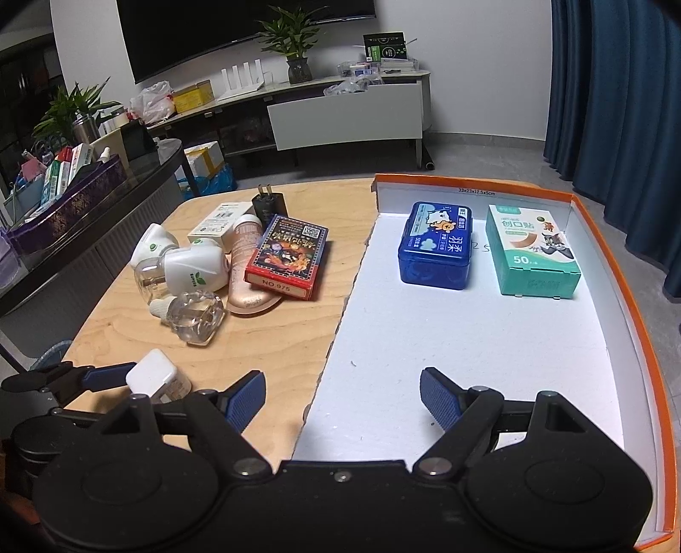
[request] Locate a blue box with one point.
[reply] x=436, y=247
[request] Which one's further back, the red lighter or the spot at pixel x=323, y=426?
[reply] I can't answer that: there isn't a red lighter in the photo.
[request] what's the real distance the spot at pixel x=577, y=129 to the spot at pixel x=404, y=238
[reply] I'd say 143.8 cm.
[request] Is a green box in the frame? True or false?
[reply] True.
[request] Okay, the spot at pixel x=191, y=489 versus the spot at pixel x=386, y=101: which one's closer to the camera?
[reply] The spot at pixel x=191, y=489 is closer.
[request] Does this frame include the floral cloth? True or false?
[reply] False.
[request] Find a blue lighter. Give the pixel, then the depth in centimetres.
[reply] I don't see a blue lighter.
